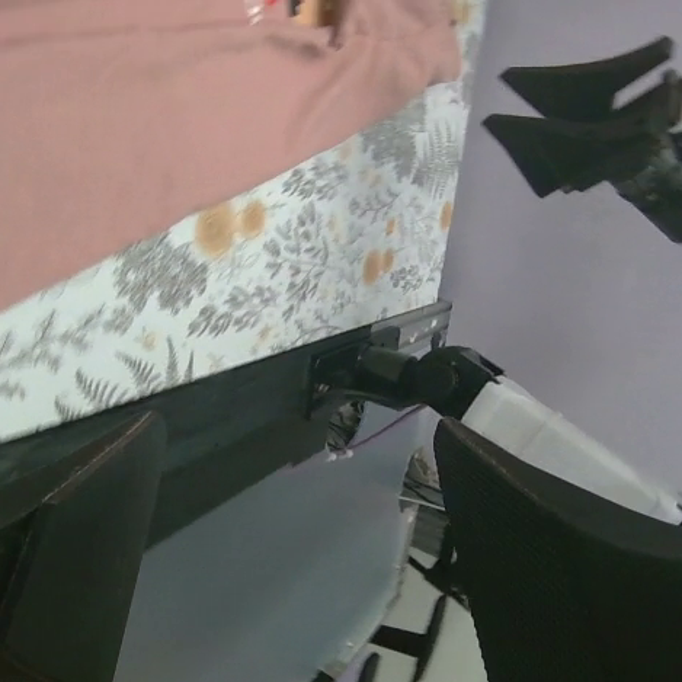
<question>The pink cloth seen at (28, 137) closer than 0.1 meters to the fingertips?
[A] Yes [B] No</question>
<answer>[B] No</answer>
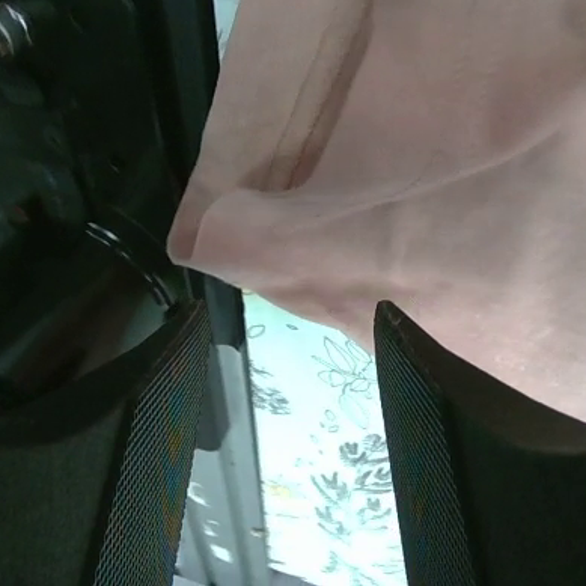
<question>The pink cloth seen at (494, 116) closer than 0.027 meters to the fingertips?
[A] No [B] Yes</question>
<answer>[A] No</answer>
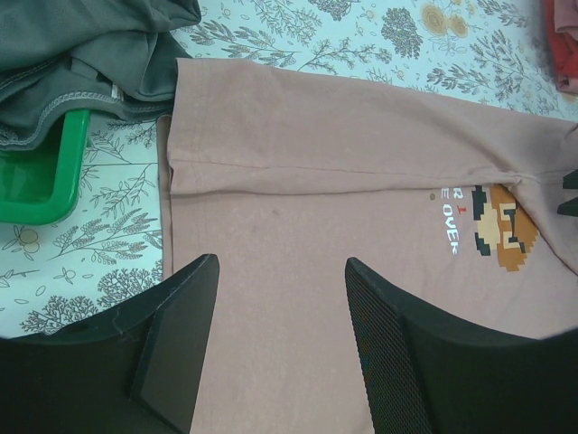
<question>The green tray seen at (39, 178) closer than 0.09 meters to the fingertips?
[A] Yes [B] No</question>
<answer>[B] No</answer>
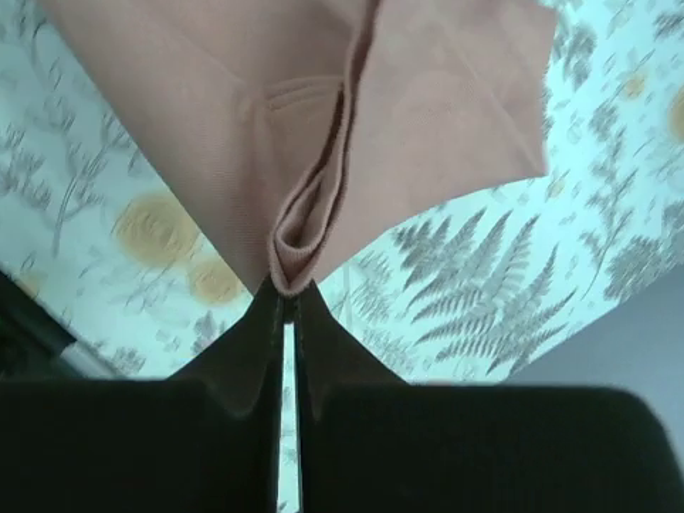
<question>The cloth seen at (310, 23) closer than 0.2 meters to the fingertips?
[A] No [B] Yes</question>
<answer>[B] Yes</answer>
